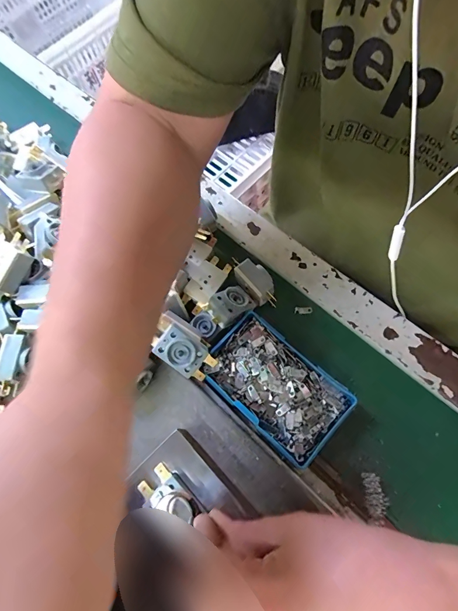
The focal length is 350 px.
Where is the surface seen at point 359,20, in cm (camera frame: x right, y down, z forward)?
(7.2, -15.8, 19.3)

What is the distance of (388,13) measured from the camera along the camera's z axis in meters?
0.18

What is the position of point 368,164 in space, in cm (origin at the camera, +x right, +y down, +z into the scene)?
(10.8, -10.9, 26.9)

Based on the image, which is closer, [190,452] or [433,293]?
[190,452]

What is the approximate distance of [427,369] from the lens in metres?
0.29

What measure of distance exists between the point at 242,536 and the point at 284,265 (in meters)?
0.23

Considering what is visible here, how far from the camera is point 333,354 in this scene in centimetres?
32.3

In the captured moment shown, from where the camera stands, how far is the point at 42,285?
11.90 inches

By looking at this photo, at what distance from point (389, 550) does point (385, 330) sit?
0.19m

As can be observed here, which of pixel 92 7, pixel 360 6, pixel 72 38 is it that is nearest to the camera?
pixel 360 6

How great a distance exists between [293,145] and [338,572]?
0.29m

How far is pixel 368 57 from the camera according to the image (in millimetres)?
206

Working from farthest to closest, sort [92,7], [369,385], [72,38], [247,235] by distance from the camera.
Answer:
[92,7]
[72,38]
[247,235]
[369,385]

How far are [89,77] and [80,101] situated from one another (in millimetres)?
490

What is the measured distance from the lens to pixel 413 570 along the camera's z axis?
153 millimetres

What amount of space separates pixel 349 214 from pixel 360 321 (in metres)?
0.10

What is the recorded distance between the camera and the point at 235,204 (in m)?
0.38

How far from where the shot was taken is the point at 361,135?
0.25 meters

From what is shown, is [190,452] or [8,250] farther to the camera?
[8,250]

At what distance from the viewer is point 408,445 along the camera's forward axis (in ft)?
0.91

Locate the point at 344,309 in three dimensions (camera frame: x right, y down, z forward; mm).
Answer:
(107, 4, 321)

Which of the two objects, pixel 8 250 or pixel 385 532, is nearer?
pixel 385 532

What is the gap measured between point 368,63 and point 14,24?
1185mm
